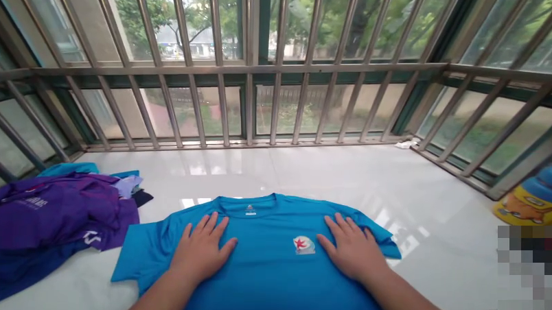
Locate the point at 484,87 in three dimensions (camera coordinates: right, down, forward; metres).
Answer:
(0.669, -0.296, 0.757)

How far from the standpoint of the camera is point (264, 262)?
1.632ft

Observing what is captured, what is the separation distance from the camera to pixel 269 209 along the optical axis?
0.636m

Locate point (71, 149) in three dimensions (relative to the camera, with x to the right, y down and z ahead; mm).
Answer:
(-876, -26, 807)

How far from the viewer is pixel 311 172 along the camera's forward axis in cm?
116.4

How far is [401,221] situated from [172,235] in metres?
1.111

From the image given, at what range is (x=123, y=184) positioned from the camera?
2.049 feet

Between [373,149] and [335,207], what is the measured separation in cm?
52.8

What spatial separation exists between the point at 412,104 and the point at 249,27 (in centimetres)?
80.5

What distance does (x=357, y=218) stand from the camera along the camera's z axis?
622mm

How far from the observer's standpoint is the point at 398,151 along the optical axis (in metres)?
1.030

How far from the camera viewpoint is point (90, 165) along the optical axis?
2.205ft

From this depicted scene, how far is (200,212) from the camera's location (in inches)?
23.37

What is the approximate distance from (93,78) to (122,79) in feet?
0.283

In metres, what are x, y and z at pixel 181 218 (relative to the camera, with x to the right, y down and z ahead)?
(-0.255, 0.222, 0.567)

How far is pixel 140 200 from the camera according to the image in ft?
1.987
